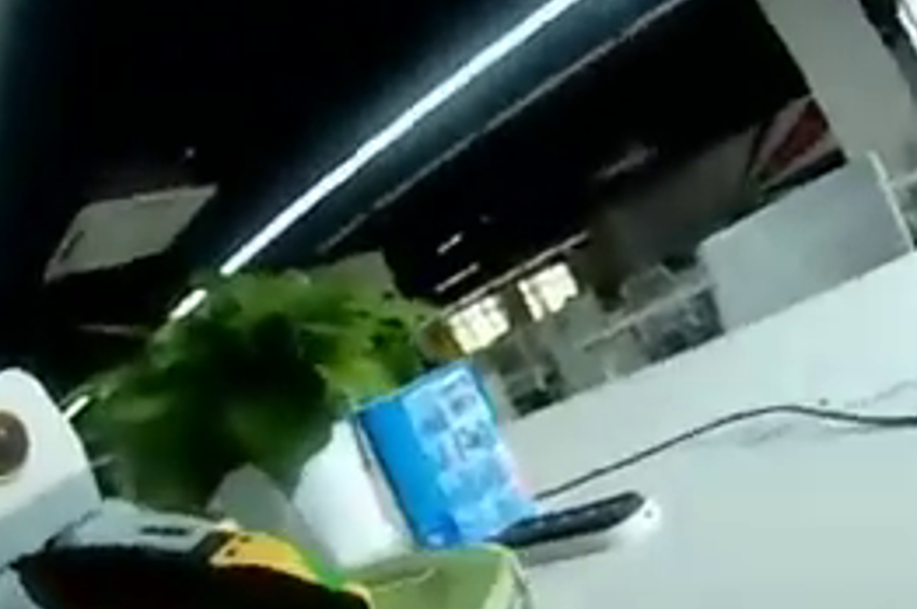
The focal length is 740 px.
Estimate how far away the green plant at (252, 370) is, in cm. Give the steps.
Physical span ≈ 16.8 cm
Endpoints: (198, 306), (316, 445)
Span in pixels = √((316 − 198)² + (445 − 306)²) = 182 px
Distance from the camera = focal length × physical span / span in pixels = 740 × 16.8 / 182 = 68.3 cm
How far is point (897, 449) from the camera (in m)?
0.303
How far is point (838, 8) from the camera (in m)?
3.977
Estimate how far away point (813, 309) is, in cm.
86.9
